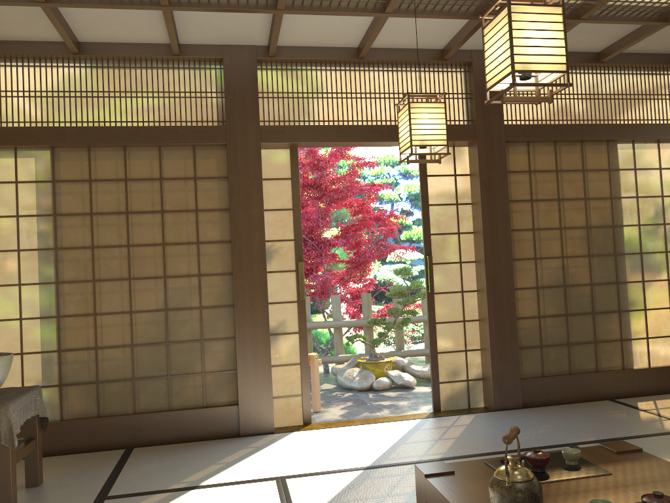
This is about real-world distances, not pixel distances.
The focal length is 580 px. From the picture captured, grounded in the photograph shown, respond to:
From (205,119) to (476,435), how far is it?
3.09 metres

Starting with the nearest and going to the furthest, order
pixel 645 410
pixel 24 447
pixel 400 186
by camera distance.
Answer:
pixel 24 447 < pixel 645 410 < pixel 400 186

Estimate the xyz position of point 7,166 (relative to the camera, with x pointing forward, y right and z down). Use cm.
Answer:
(425, -240, -62)

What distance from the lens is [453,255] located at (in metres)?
4.95

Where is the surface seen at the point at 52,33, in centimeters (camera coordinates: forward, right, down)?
(412, -201, -155)

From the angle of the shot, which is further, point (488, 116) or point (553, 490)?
point (488, 116)

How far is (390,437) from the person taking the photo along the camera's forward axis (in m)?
4.12

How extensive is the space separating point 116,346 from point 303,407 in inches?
59.6

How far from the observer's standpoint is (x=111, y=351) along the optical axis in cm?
432

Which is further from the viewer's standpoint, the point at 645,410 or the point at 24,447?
the point at 645,410

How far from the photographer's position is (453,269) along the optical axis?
195 inches

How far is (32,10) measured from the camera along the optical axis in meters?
3.77

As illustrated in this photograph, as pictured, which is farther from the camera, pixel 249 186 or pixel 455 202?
pixel 455 202

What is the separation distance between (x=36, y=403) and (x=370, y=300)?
4573 millimetres

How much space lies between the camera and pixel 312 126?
4579mm

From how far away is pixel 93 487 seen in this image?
11.2 feet

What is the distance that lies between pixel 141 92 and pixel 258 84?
2.94 ft

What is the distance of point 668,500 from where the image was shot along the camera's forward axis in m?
1.82

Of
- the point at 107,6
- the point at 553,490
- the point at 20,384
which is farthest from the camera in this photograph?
the point at 20,384

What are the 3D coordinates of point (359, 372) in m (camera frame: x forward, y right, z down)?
(6.51, 0.28, 1.36)

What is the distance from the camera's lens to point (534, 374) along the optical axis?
4.91 metres

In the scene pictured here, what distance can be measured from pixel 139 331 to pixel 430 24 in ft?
10.4

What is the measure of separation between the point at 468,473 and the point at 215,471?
1824 mm
